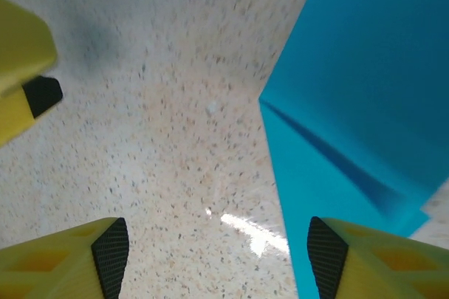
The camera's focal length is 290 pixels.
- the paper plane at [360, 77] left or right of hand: right
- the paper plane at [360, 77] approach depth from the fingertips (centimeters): 7
